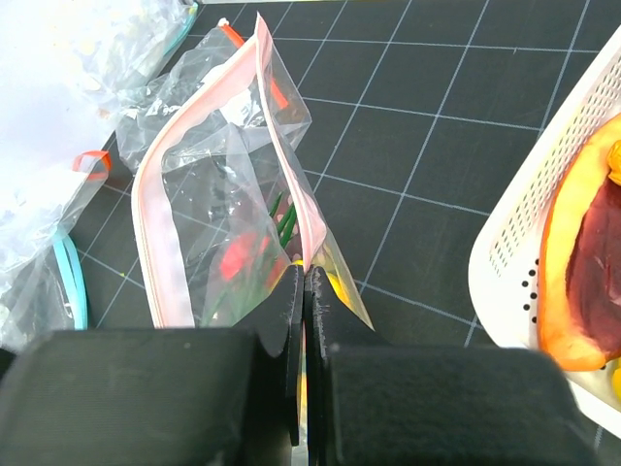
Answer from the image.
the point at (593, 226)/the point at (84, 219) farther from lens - the point at (84, 219)
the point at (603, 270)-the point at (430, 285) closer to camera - the point at (603, 270)
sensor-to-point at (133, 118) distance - 586 mm
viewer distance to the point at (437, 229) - 384 mm
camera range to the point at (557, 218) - 316 mm
